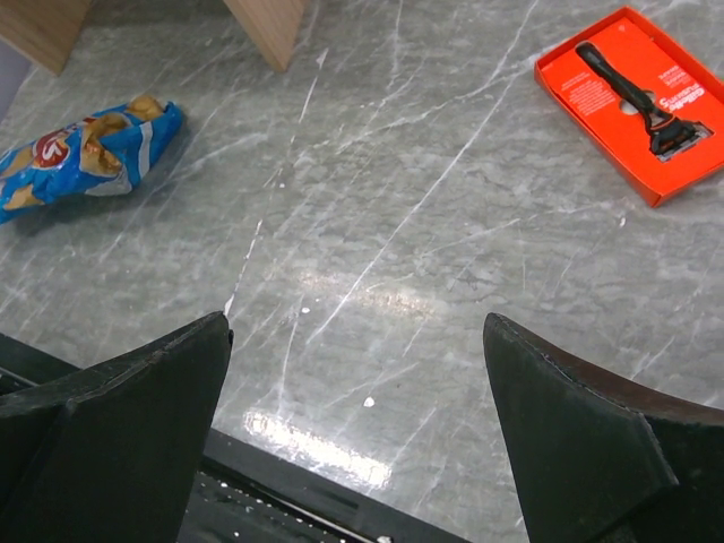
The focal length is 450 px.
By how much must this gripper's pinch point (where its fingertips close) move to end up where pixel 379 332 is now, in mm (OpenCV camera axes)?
(13, 38, 254)

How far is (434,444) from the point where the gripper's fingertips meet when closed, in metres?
0.255

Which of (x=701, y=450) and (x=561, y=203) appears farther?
(x=561, y=203)

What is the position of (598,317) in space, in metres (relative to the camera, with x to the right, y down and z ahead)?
(0.183, 0.038, 0.355)

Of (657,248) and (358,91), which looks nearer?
(657,248)

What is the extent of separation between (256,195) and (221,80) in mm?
178

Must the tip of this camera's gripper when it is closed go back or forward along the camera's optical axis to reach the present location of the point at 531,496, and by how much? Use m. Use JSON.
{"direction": "back", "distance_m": 0.044}

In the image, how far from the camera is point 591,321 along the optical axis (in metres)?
0.355

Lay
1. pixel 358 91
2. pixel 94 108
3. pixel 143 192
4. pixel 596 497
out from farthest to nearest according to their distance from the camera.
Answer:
pixel 94 108
pixel 143 192
pixel 358 91
pixel 596 497

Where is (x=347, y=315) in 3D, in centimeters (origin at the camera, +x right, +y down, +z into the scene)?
(-2.2, 4.3, 41.7)

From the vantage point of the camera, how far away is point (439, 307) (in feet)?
1.292

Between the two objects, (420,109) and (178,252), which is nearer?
(420,109)

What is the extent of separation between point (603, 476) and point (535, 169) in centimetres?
37.2

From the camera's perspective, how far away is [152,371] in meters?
0.098

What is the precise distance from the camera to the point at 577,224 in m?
0.379

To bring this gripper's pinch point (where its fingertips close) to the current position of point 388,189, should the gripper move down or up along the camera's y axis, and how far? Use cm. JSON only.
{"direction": "up", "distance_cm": 9.8}

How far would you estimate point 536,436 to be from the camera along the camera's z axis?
101 mm

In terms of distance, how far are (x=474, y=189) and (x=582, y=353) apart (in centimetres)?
17.1

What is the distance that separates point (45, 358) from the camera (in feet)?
1.684

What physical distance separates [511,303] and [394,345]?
0.354 feet

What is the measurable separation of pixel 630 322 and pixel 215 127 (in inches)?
18.99

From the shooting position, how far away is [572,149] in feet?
1.310

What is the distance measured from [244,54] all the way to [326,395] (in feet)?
1.402

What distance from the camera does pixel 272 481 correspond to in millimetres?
397

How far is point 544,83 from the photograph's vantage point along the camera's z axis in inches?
16.09

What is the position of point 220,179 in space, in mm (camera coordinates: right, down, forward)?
(-173, -103, 508)

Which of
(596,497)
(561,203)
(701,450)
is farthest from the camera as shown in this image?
(561,203)
